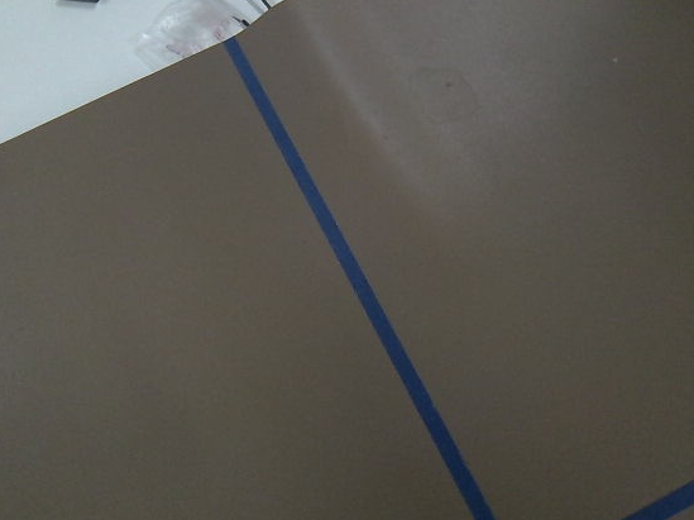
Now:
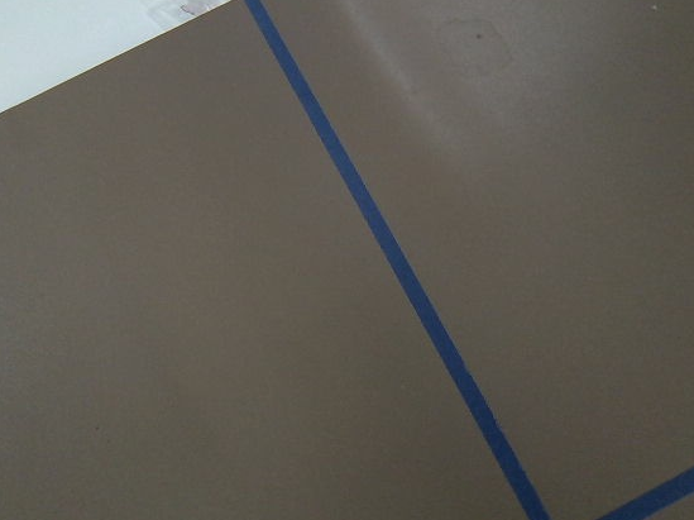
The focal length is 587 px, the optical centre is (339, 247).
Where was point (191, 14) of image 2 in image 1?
[177, 54]
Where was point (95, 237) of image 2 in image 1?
[75, 273]
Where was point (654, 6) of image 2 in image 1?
[613, 59]
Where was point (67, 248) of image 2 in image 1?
[48, 283]
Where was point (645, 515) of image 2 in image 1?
out of view
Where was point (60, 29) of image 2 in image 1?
[48, 66]
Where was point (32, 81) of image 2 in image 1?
[19, 116]
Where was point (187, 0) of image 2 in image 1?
[173, 40]
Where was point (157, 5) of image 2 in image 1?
[144, 45]
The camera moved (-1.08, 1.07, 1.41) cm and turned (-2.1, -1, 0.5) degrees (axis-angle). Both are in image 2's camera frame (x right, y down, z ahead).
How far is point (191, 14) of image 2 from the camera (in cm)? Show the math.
In image 1: (177, 54)
Lens distortion: small
Without the rotation = (177, 54) rotated by (2.1, 1, -0.5) degrees = (184, 32)
Disparity in y = 32 - 14 = 18 px
Pixels from centre = 32 - 247 = -215 px
Depth = (focal length · move down - pixels from centre · move ahead) / disparity = (587 · 1.07 - (-215) · 1.41) / 18 = (628.09 - (-303.15)) / 18 = 931.24 / 18 = 51.7 cm
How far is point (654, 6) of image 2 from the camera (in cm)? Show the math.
In image 1: (613, 59)
Lens distortion: small
Without the rotation = (613, 59) rotated by (2.1, 1, -0.5) degrees = (627, 31)
Disparity in x = 627 - 654 = -27 px
Pixels from centre = 627 - 339 = 288 px
Depth = (focal length · move right - pixels from centre · move ahead) / disparity = (587 · (-1.08) - 288 · 1.41) / (-27) = (-633.96 - 406.08) / (-27) = -1040.04 / (-27) = 38.5 cm
